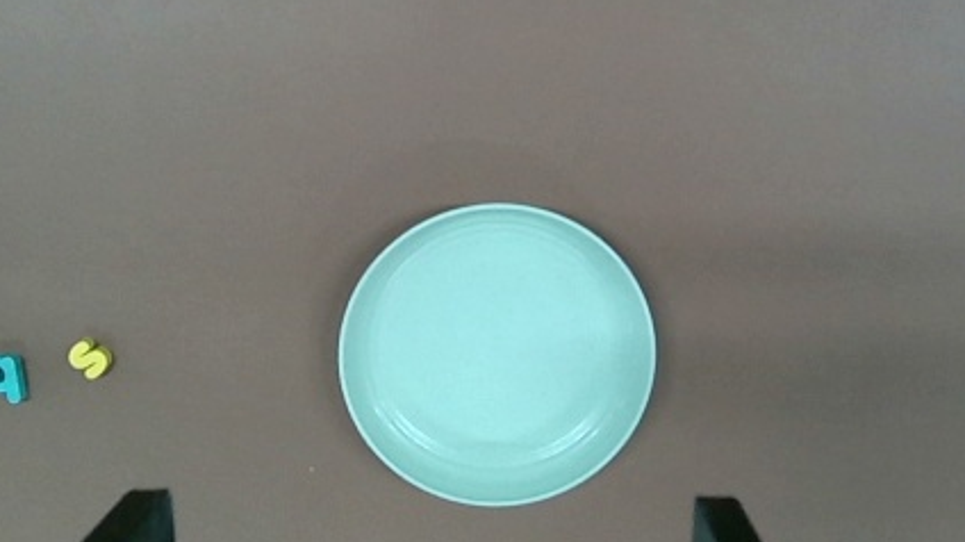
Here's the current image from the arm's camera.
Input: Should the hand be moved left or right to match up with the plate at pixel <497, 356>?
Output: Right
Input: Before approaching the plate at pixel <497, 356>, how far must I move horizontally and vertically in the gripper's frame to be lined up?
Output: Right: 0.5 inches, down: 3.6 inches
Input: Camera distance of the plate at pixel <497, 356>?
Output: 22.5 inches
